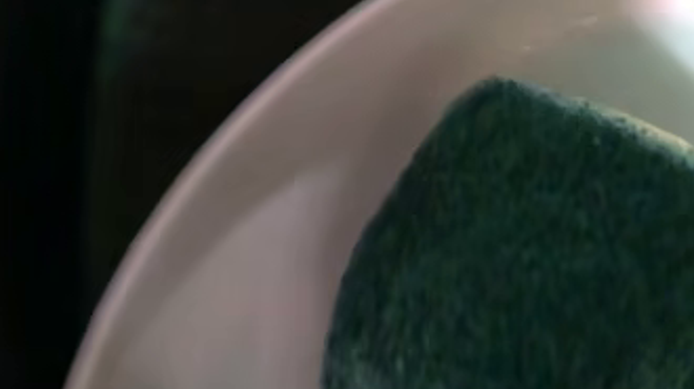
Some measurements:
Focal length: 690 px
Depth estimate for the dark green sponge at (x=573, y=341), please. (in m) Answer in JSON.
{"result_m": 0.090}

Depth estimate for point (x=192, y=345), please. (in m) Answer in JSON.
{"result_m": 0.094}

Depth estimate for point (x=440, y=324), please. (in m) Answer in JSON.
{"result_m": 0.092}

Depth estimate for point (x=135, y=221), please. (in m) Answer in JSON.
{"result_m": 0.098}

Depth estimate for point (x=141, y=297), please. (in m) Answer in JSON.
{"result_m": 0.088}

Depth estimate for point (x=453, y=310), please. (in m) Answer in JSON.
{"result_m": 0.092}

